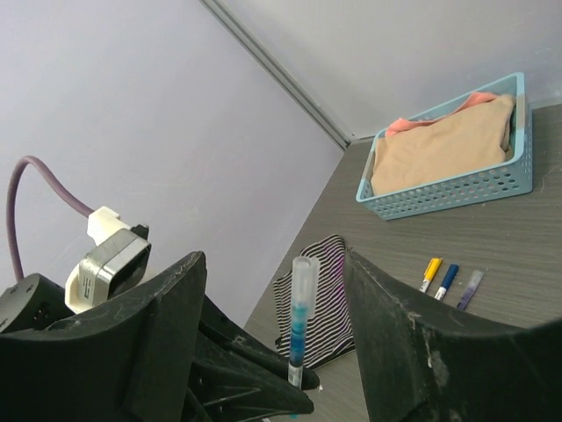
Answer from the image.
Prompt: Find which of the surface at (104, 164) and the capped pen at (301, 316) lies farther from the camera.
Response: the surface at (104, 164)

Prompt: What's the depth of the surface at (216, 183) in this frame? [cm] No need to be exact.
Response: about 88 cm

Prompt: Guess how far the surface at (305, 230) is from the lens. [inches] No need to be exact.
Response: about 36 in

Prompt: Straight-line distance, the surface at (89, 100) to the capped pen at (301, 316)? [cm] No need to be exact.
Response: about 75 cm

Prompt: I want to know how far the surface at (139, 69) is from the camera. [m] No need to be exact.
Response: about 0.78 m

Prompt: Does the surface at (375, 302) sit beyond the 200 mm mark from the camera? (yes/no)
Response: no

